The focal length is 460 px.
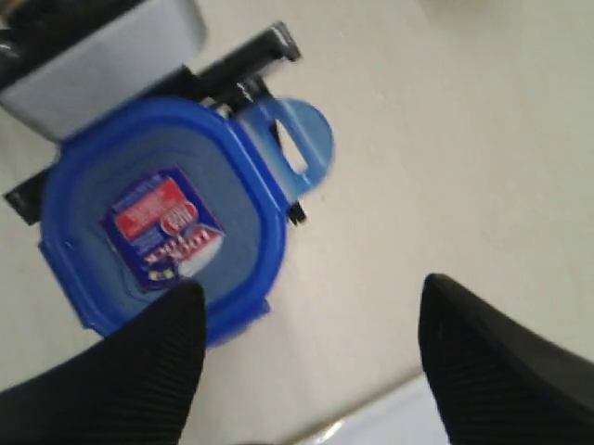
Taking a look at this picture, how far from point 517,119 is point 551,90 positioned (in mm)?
47

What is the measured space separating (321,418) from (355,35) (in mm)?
300

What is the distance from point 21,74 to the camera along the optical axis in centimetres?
13.7

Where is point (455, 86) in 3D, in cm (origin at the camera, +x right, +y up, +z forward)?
(13.6, 10.0, 39.4)

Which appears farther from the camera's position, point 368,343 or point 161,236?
point 368,343

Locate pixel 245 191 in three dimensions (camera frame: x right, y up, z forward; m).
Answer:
(-0.017, 0.004, 0.158)

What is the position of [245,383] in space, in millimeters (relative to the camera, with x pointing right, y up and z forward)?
(-35, -125, 321)

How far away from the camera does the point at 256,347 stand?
326mm

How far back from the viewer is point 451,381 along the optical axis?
0.099m

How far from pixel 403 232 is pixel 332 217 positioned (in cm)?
5.8

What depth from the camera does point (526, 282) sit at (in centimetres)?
37.4

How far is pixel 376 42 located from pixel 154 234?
299 mm

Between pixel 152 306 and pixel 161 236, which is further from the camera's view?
pixel 161 236

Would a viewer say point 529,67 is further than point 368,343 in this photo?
Yes

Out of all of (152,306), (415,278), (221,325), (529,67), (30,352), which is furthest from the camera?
(529,67)

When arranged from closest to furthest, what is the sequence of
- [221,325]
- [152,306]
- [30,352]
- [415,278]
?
[152,306] → [221,325] → [30,352] → [415,278]

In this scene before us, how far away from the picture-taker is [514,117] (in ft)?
1.311

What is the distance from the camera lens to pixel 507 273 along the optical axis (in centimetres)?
37.2

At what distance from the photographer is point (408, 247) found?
1.183 ft

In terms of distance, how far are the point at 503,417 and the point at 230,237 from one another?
0.327ft

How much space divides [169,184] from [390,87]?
0.272 m

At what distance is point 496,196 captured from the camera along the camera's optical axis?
15.07 inches

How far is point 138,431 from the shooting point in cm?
7.6
